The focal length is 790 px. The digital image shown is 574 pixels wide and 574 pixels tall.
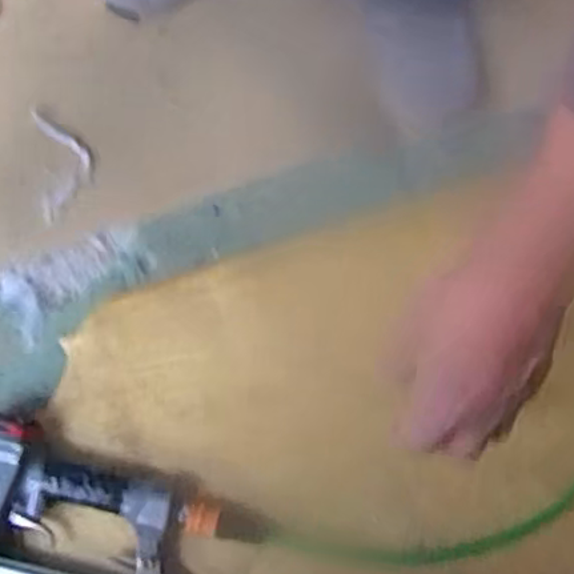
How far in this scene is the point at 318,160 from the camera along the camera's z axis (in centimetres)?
71.5

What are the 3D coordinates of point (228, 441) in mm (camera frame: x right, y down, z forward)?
(-50, 129, 670)

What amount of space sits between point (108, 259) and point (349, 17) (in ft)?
0.997

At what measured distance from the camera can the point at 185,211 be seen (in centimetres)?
70.3

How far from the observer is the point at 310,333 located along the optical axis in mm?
704

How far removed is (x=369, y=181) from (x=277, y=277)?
0.399 feet

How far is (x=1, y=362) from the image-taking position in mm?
672

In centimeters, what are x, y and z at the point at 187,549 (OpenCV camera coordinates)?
(-7.8, 20.3, 62.4)

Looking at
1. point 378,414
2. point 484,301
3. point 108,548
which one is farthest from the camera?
point 378,414

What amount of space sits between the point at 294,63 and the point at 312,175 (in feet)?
0.336

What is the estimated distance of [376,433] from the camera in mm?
688

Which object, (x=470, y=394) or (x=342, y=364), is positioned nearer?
(x=470, y=394)

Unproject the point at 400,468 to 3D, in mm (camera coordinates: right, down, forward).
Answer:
(94, 151, 679)

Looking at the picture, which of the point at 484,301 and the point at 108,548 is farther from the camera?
the point at 108,548

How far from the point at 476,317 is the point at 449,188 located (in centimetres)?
32.6

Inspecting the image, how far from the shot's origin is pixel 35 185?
2.354 ft

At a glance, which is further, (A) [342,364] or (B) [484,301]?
(A) [342,364]

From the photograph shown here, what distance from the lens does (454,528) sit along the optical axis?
65.9 centimetres

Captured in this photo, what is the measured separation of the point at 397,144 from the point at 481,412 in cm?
32.9

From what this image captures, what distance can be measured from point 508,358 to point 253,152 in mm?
352

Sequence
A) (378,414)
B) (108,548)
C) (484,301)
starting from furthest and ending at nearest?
(378,414)
(108,548)
(484,301)

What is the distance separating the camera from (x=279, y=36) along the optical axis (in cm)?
70.7

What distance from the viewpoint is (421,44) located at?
71.2 centimetres
